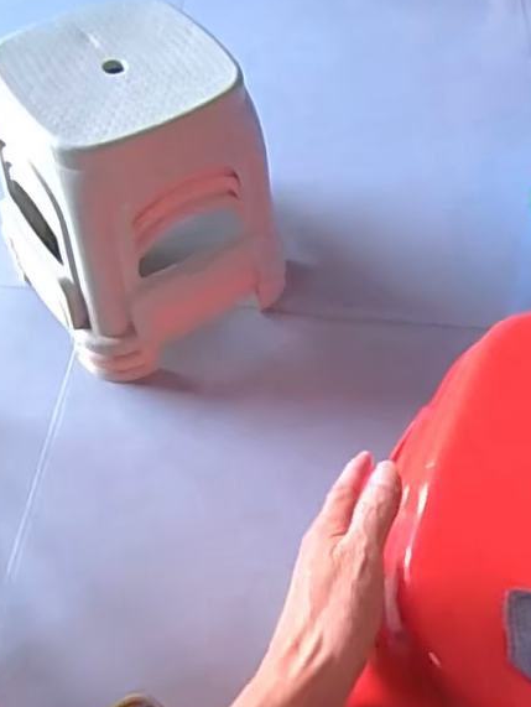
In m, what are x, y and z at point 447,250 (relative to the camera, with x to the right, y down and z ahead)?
(0.530, -0.300, 2.099)

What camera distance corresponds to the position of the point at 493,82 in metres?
1.932

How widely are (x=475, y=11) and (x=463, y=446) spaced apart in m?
1.770

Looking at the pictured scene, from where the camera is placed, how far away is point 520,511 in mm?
443

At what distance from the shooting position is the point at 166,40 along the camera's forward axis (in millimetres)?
862

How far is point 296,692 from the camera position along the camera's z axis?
0.341m

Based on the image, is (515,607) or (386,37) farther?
(386,37)

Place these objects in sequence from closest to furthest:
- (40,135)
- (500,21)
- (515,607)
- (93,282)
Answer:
1. (515,607)
2. (40,135)
3. (93,282)
4. (500,21)

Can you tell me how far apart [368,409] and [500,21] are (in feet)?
4.279

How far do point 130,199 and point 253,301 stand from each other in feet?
0.944

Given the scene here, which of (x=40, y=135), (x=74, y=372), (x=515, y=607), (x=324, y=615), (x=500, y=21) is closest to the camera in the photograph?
(x=324, y=615)

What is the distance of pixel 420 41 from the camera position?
76.30 inches

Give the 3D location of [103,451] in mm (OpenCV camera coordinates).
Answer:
(-203, 122, 926)

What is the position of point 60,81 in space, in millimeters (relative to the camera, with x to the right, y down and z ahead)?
(-230, -306, 818)

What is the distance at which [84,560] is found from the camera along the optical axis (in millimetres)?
863

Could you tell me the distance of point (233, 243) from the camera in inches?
37.11

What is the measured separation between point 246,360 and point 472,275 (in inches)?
48.30

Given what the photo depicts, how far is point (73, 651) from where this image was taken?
2.716 feet

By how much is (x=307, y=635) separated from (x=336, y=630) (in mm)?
15

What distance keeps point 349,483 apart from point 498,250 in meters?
1.783

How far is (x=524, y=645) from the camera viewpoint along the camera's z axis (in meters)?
0.395

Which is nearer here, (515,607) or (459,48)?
(515,607)

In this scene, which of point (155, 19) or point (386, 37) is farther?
point (386, 37)
